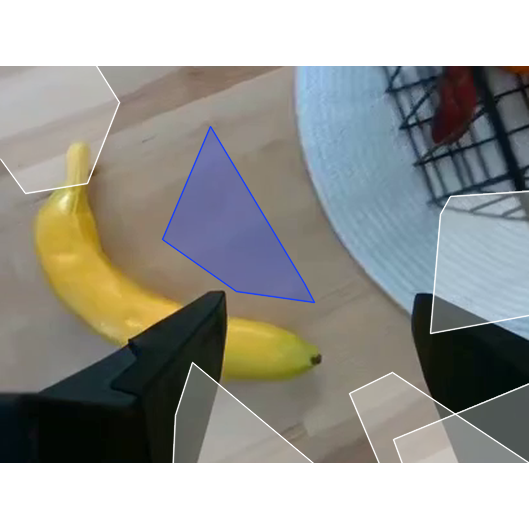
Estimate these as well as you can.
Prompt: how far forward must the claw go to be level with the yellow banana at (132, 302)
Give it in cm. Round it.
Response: 10

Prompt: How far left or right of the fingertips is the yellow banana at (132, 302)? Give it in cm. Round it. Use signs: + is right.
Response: -10

